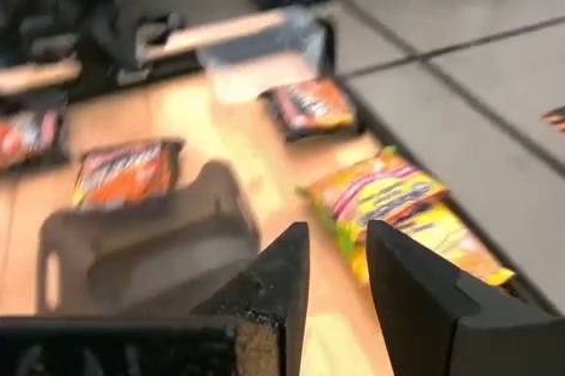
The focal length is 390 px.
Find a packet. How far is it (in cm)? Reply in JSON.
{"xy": [128, 174], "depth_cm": 49.3}
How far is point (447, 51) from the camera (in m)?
2.423
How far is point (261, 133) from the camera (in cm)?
59.5
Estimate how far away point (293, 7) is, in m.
3.055
